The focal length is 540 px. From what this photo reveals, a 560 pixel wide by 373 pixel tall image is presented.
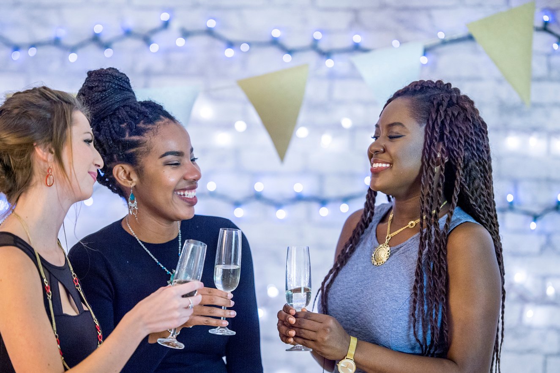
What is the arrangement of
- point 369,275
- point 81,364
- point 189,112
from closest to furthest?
point 81,364, point 369,275, point 189,112

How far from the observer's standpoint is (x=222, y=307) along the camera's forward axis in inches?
64.1

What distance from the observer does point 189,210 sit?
189 centimetres

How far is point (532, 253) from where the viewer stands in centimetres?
285

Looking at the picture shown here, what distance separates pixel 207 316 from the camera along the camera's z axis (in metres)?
1.74

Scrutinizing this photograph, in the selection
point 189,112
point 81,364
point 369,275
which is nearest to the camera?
point 81,364

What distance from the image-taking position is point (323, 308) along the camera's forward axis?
1.89 metres

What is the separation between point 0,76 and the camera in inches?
122

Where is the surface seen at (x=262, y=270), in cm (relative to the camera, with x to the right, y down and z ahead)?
(-9, 46, 297)

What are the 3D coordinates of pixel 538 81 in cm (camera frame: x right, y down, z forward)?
(137, -56, 288)

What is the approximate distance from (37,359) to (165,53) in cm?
217

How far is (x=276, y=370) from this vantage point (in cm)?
296

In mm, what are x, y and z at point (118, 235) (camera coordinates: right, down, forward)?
(-567, 173, 1913)

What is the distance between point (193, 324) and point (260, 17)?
6.45 ft

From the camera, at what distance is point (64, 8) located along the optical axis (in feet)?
10.1

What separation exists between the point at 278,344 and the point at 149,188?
143 cm

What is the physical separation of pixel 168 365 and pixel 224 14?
1.98 m

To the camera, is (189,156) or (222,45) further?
(222,45)

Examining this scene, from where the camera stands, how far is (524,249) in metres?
2.85

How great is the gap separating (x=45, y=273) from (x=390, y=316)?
0.98 metres

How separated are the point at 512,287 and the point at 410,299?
58.2 inches

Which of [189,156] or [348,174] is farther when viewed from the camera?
[348,174]
